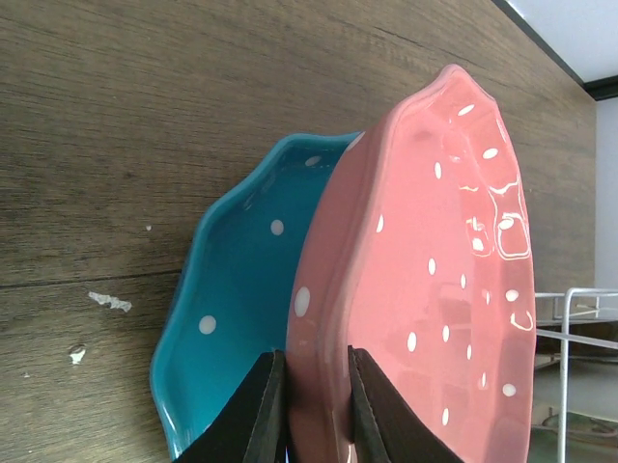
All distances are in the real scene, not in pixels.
distance from the spot at pixel (197,136) to the spot at pixel (126,300) = 7.0 centimeters
camera range to the spot at pixel (399,14) = 25.1 centimeters
the spot at pixel (351,166) z distance from camera = 9.3 centimeters
closer: the spot at pixel (126,300) or the spot at pixel (321,99) = the spot at pixel (126,300)
distance from camera to the spot at pixel (368,243) = 8.1 centimeters
depth of the spot at pixel (363,322) = 11.4 centimeters
the spot at pixel (399,14) distance from the spot at pixel (321,99) = 10.4 centimeters
